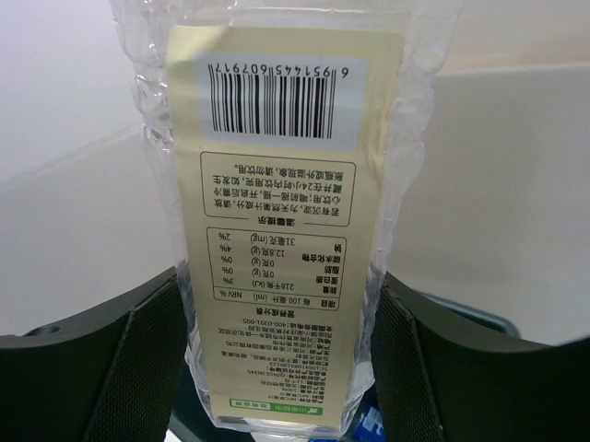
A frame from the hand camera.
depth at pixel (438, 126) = 19.0 in
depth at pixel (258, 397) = 5.1 in
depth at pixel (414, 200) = 22.0 in
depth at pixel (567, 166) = 16.8 in
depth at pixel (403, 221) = 23.3 in
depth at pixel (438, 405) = 2.8 in
